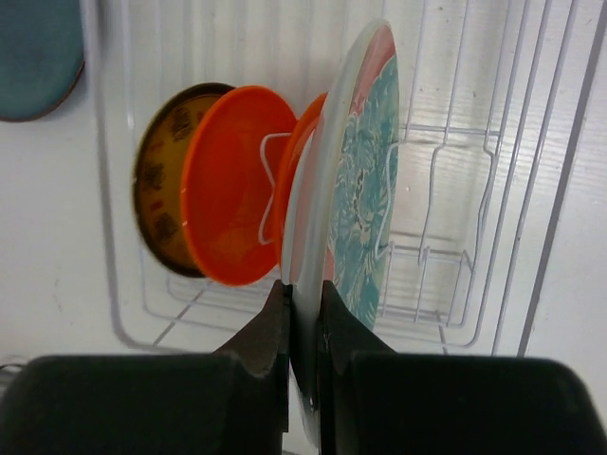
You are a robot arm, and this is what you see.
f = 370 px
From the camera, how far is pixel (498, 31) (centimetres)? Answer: 29.5
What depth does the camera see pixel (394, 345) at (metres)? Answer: 0.381
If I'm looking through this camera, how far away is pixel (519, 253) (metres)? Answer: 0.336
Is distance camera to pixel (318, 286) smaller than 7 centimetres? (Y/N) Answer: N.
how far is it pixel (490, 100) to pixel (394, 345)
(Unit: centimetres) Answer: 24.6
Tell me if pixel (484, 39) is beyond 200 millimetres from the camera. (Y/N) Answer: Y.
